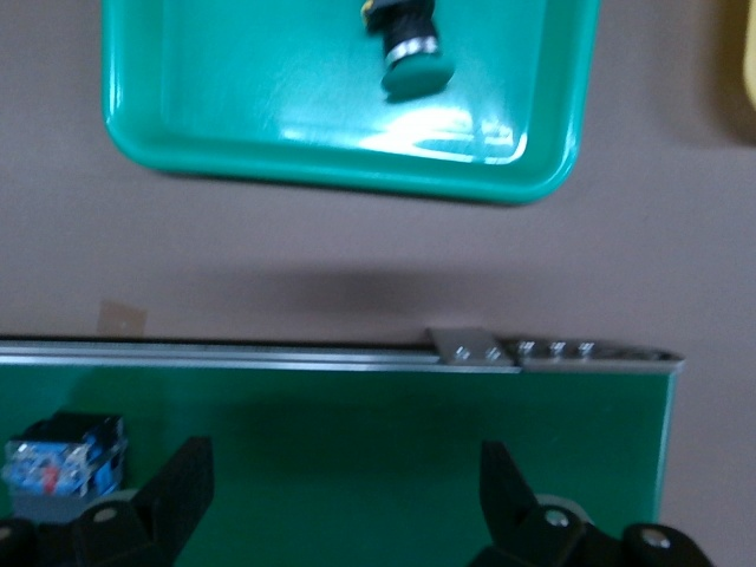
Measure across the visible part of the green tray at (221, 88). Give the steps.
Physical span ≈ 25.3 cm
Edges: (103, 101), (584, 101)
Apparent span = 584 − 103 = 481 px
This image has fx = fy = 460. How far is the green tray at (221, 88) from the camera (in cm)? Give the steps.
Distance = focal length × physical span ÷ apparent span = 460 × 25.3 ÷ 481 = 24.2 cm
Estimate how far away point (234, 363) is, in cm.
21.6
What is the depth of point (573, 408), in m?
0.22
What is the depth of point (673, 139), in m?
0.26
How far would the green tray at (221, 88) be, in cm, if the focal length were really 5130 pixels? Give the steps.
Distance = focal length × physical span ÷ apparent span = 5130 × 25.3 ÷ 481 = 269.8 cm
